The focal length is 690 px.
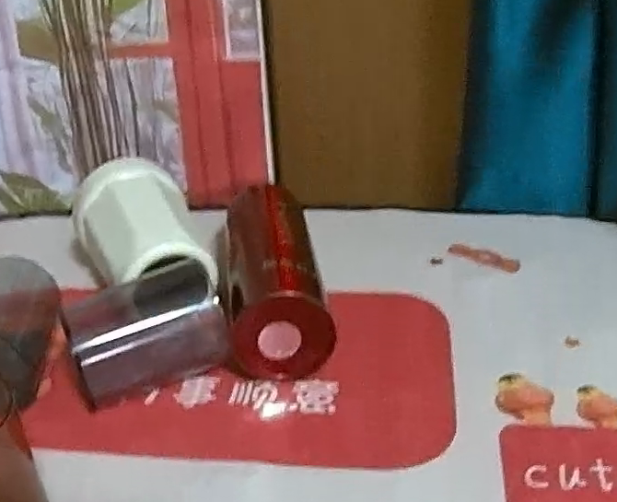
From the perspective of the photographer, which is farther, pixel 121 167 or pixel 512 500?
pixel 121 167

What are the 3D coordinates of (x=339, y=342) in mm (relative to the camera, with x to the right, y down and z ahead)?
(19, 57, 427)

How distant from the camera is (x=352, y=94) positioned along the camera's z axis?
69.5 cm

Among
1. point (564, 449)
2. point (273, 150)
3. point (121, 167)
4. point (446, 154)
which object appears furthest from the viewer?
point (273, 150)

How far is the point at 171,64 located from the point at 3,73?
20.3 cm

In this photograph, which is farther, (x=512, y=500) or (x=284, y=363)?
(x=284, y=363)

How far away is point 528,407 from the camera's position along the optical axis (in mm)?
364

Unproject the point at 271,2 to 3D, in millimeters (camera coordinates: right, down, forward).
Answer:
(-40, -280, 730)

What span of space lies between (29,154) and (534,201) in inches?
22.96

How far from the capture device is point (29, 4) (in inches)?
28.12

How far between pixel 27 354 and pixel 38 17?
509mm

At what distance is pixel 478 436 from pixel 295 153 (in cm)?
50.9

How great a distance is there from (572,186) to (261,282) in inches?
13.25

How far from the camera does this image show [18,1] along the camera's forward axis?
2.332 feet

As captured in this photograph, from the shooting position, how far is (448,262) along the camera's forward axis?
0.515 metres

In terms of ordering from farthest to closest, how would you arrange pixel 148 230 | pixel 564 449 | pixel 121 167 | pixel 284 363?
pixel 121 167
pixel 148 230
pixel 284 363
pixel 564 449

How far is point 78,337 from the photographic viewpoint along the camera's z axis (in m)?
0.353

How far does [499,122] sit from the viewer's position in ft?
1.840

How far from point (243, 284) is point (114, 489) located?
142mm

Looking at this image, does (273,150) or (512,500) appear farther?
(273,150)

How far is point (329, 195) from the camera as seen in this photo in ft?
2.559

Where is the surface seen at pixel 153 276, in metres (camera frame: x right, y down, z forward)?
(-0.089, 0.013, 0.391)

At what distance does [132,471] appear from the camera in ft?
1.092
